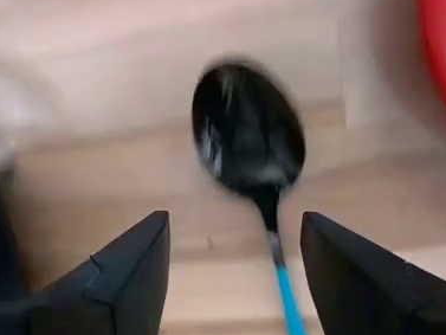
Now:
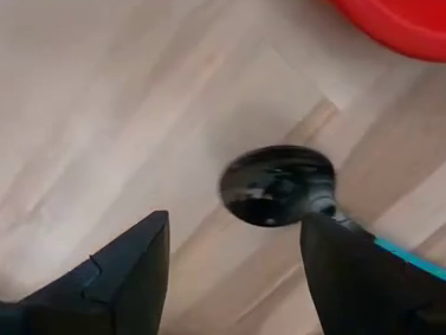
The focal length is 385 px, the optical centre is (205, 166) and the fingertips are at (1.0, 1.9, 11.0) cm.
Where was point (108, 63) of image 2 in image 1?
out of view
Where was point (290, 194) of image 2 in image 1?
[249, 148]
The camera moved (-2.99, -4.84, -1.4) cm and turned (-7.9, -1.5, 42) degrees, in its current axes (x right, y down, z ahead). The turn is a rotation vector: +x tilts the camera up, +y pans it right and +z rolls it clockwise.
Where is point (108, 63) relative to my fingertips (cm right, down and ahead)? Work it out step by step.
In image 1: out of view, so can't triangulate
Depth by eye ≈ 14.5 cm
Right of the camera = (x - centre x) · depth / focal length = (108 - 205) · 14.5 / 385 = -3.7 cm
Down from the camera = (y - centre y) · depth / focal length = (63 - 166) · 14.5 / 385 = -3.9 cm
Offset = (right, down, depth) - fingertips = (-3.7, -3.9, 14.5) - (1.0, 1.9, 11.0) = (-4.7, -5.8, 3.5) cm
Is that point where the fingertips would close? no
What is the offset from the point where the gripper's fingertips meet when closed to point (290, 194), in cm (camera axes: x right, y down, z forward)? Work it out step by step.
In image 1: (249, 148)
Lens distortion: small
Corrected for the turn = (249, 148) rotated by (7.9, 1.5, -42) degrees = (217, 69)
Parallax in y = 69 - 194 = -125 px
Pixels from centre = 69 - 166 = -97 px
Depth = (focal length · move down - pixels from centre · move ahead) / parallax = (385 · (-4.84) - (-97) · (-1.4)) / (-125) = (-1863.4 - 135.8) / (-125) = -1999.2 / (-125) = 16.0 cm
Right of the camera = (x - centre x) · depth / focal length = (290 - 205) · 16.0 / 385 = 3.5 cm
Down from the camera = (y - centre y) · depth / focal length = (194 - 166) · 16.0 / 385 = 1.2 cm
Offset = (right, down, depth) - fingertips = (3.5, 1.2, 16.0) - (1.0, 1.9, 11.0) = (2.5, -0.7, 5.0) cm
Is that point where the fingertips would close? no
